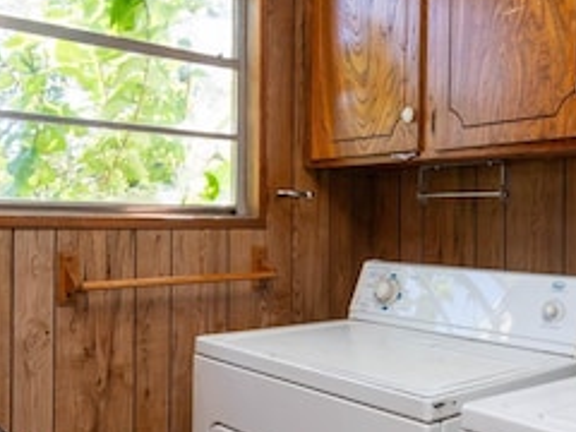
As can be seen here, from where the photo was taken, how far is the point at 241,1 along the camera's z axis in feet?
7.51

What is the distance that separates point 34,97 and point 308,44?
89 cm

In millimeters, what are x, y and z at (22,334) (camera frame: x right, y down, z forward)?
(-660, 300, 1772)

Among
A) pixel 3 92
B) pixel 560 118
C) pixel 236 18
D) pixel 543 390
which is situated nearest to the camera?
pixel 543 390

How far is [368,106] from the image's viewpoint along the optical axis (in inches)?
80.9

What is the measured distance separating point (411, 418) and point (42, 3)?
4.72ft

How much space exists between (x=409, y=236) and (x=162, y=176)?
81cm

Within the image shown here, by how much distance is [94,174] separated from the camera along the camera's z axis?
1.99 m

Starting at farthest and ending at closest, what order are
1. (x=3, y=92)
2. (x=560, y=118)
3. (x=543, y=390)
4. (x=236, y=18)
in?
1. (x=236, y=18)
2. (x=3, y=92)
3. (x=560, y=118)
4. (x=543, y=390)

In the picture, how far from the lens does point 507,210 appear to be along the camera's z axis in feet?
6.57

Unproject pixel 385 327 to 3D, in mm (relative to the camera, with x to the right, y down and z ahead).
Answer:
(285, 327, 2009)

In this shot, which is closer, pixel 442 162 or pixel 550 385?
pixel 550 385

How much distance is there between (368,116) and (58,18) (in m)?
0.89

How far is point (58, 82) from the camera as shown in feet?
6.35

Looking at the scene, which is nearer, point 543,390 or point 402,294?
point 543,390

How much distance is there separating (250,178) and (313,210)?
0.25 meters

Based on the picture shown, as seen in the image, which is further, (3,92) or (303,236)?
(303,236)

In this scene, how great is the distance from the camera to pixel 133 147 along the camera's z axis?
2.07 m

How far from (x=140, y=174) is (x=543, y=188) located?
45.3 inches

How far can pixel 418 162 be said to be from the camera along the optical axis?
2.02m

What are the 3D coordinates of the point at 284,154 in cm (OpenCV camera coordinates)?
(-1, -19, 229)

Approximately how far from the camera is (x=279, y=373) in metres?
1.55

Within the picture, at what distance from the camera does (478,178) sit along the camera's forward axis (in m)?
2.09
